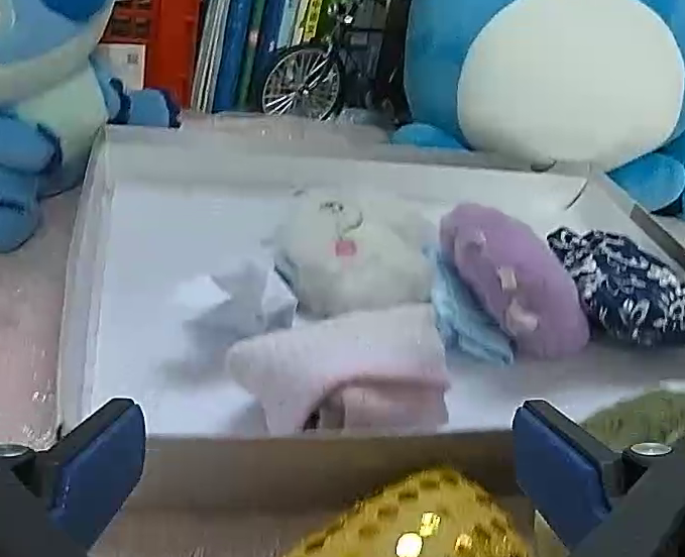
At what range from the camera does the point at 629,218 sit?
16.28 inches

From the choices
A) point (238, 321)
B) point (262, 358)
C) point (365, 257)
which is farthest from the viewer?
point (365, 257)

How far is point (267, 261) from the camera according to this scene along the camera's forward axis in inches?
11.55

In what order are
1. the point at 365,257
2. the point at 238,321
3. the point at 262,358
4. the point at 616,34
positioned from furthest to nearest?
the point at 616,34, the point at 365,257, the point at 238,321, the point at 262,358

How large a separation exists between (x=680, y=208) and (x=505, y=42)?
0.616 feet

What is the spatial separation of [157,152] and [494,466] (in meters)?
0.244

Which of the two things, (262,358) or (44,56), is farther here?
(44,56)

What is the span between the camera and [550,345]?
30.1 centimetres

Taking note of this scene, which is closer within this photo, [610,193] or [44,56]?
[44,56]

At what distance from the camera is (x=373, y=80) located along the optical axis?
52.9cm

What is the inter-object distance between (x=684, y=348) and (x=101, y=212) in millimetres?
288

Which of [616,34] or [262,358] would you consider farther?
[616,34]

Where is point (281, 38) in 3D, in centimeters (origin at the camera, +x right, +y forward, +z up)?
(-4.1, 48.9, 16.1)

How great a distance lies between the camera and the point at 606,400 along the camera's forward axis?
301 millimetres

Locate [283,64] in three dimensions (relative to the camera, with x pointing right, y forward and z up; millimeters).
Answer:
(-39, 486, 142)

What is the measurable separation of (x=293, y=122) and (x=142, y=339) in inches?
9.87

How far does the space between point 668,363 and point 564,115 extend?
0.558ft

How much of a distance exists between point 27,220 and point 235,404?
0.442 ft

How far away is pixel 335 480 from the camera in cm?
21.9

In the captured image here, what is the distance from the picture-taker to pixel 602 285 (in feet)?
1.030

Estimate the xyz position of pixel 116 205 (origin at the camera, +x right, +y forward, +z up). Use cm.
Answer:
(-11.3, 36.4, 3.6)

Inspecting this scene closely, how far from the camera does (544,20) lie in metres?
0.404

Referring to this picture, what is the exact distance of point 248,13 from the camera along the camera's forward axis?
0.476 meters
